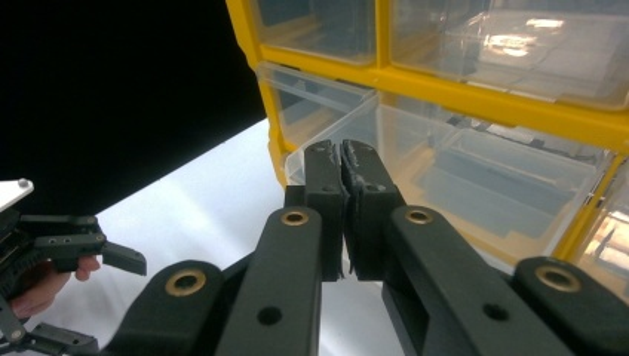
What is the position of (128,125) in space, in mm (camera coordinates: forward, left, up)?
(761, 440, 125)

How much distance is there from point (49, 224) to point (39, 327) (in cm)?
8.4

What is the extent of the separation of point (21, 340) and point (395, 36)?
30.8 centimetres

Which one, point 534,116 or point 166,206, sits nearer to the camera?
point 534,116

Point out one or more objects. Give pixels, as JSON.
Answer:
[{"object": "clear bottom-middle drawer", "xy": [445, 171]}]

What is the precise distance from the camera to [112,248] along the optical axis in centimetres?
27.5

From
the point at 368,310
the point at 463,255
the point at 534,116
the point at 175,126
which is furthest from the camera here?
the point at 175,126

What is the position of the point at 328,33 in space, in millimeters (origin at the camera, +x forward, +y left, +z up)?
(212, -10, 95)

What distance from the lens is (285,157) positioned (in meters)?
0.333

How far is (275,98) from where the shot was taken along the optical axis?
297 mm

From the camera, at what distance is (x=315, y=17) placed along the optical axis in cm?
21.9

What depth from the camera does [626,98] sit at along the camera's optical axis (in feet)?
0.411

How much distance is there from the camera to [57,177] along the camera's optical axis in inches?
27.90

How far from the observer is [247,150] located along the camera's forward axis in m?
0.542

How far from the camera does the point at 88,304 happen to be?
0.353 meters

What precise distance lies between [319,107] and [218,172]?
0.286 meters

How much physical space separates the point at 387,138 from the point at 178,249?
0.997ft

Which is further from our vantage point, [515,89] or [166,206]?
[166,206]
